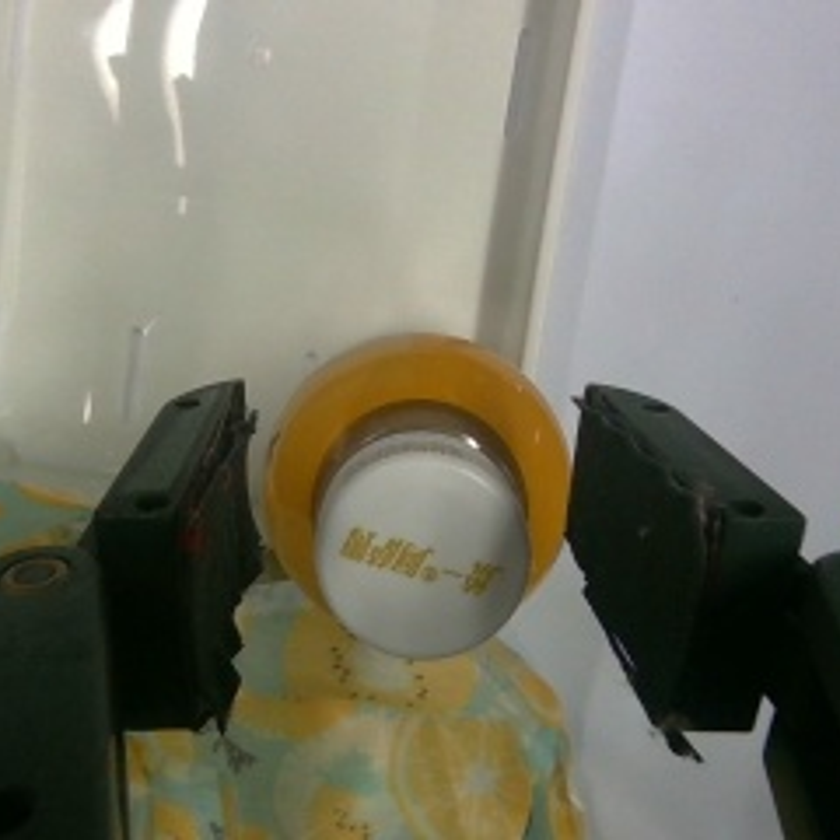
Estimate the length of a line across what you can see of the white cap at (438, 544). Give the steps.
True size ≈ 2.8 cm
Endpoints: (316, 544), (526, 544)
Size in the image = 526 - 316 = 210 px
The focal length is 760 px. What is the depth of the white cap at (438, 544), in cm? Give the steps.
Depth = focal length · true size / size in the image = 760 · 2.8 / 210 = 10.1 cm
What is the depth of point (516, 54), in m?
0.249
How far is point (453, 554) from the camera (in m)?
0.099
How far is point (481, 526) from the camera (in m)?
0.096
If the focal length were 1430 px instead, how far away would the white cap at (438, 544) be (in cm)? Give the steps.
Depth = focal length · true size / size in the image = 1430 · 2.8 / 210 = 19.1 cm
